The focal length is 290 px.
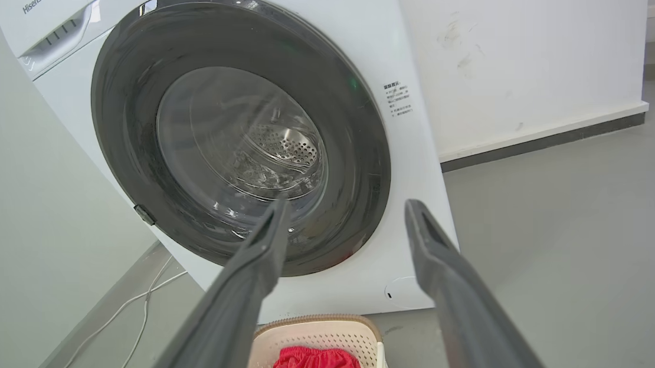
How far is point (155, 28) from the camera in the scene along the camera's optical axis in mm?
376

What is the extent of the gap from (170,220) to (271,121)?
0.279 metres

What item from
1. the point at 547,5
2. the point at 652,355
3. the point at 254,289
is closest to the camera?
the point at 254,289

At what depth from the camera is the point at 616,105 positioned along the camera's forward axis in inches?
33.43

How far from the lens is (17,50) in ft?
1.537

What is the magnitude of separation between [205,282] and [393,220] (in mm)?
484

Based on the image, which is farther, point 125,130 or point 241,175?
point 241,175

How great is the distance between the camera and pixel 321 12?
0.359 meters

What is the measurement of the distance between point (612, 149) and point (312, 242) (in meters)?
0.968

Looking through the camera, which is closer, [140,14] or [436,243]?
[436,243]

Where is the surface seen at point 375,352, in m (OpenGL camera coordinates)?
(0.090, -0.323, -0.544)

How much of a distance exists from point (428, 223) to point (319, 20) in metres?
0.347

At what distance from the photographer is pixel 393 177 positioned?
1.511 ft

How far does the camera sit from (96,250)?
1.164 meters

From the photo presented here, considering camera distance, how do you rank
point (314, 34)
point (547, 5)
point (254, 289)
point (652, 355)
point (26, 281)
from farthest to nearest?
point (26, 281) > point (547, 5) > point (652, 355) > point (314, 34) > point (254, 289)

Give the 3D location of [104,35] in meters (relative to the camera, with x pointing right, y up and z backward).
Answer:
(-0.326, 0.217, -0.434)

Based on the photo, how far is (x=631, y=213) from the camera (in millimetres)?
635

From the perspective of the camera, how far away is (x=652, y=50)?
40.51 inches

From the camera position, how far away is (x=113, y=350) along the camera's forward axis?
987 mm

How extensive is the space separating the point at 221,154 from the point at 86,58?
24.3cm

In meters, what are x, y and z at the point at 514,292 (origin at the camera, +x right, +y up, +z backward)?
(0.405, -0.237, -0.605)

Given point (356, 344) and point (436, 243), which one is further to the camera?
point (356, 344)

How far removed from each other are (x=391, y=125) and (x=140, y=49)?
13.93 inches
